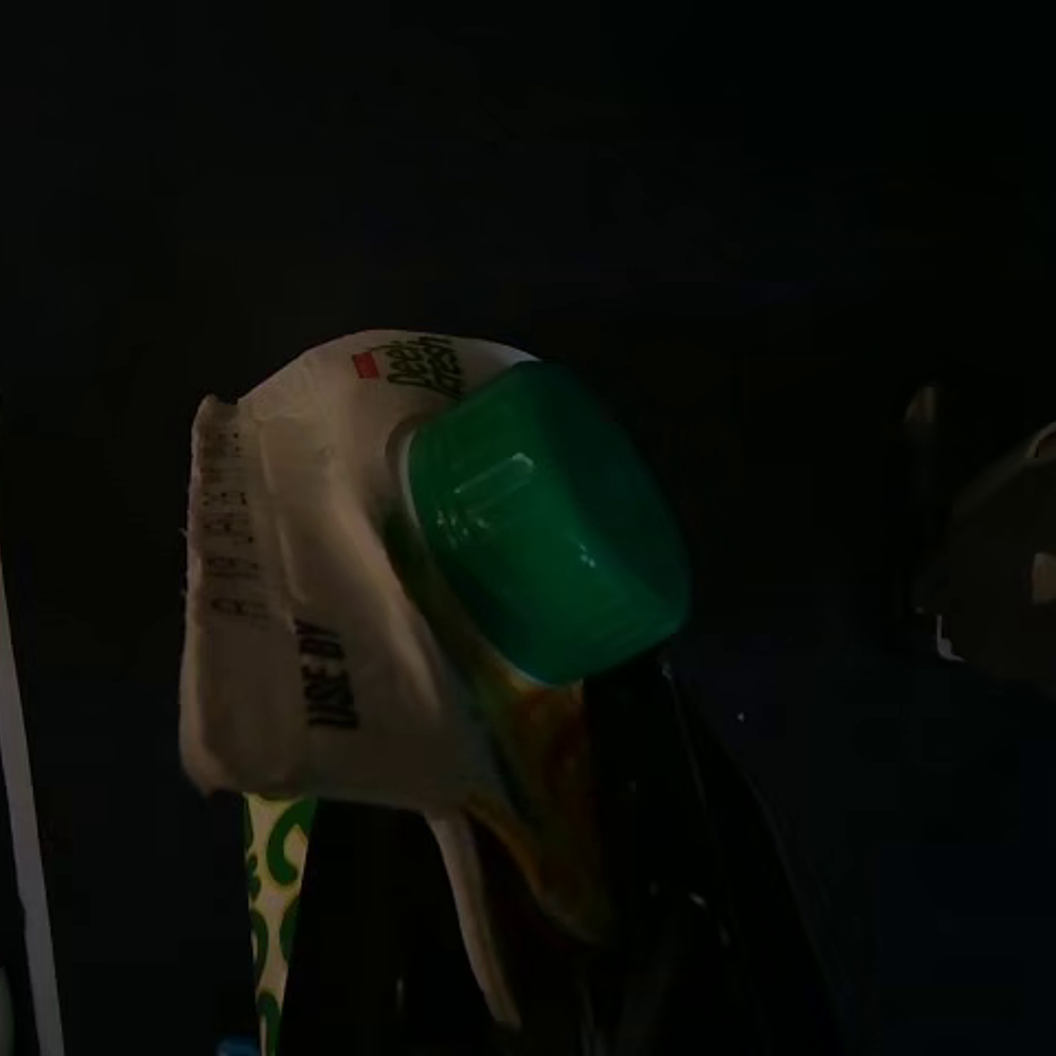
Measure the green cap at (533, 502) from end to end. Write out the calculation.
Actual size ≈ 2.4 cm
Opposite edges: (469, 395), (626, 658)
Apparent size = √((626 - 469)² + (658 - 395)²) = 306 px
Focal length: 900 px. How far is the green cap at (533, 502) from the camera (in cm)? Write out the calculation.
Distance = focal length × actual size / apparent size = 900 × 2.4 / 306 = 7.1 cm
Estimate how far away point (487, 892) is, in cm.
6.2
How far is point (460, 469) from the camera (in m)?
0.07
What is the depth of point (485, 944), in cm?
6.1
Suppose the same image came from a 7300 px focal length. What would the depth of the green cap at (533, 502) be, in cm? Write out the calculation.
Distance = focal length × actual size / apparent size = 7300 × 2.4 / 306 = 57.3 cm
